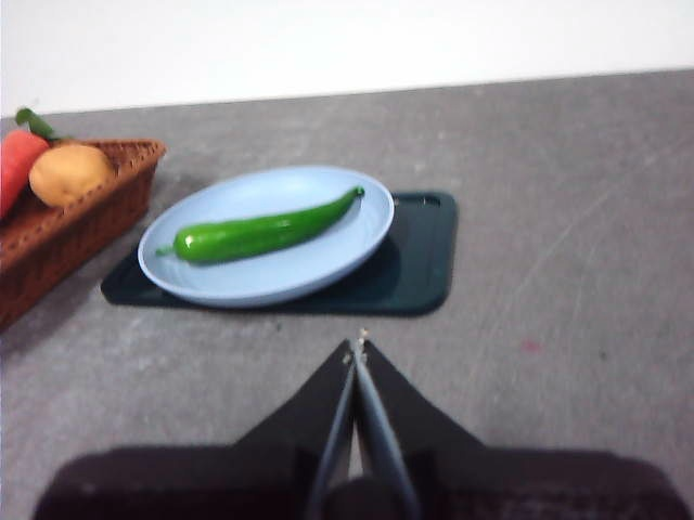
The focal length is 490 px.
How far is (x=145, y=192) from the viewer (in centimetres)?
47.3

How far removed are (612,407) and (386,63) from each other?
1.927 feet

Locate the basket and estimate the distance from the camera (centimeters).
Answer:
(76, 222), 39.0 centimeters

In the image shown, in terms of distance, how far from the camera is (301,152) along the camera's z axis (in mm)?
575

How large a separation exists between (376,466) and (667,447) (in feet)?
0.63

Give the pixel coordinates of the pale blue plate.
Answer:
(271,284)

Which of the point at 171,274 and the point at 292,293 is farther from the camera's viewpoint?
the point at 171,274

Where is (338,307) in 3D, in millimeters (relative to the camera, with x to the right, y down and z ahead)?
(-11, 33, 331)

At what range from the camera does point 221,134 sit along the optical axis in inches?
26.03

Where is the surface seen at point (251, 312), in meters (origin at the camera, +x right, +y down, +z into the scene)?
(-0.074, 0.038, 0.346)

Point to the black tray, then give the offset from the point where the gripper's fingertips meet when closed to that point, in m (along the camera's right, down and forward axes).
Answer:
[418, 260], offset (0.046, -0.028, 0.241)

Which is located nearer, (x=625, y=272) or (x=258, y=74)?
(x=625, y=272)

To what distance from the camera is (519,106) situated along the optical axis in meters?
0.59

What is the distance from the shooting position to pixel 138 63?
2.569 feet

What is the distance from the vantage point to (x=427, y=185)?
463mm

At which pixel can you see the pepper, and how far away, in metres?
[260,231], 0.377 metres

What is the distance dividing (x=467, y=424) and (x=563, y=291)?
0.12 metres

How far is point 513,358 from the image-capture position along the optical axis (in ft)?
0.92

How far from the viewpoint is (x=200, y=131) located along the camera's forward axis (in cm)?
68.7

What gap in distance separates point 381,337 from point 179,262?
177 mm

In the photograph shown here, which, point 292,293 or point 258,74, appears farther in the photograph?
point 258,74
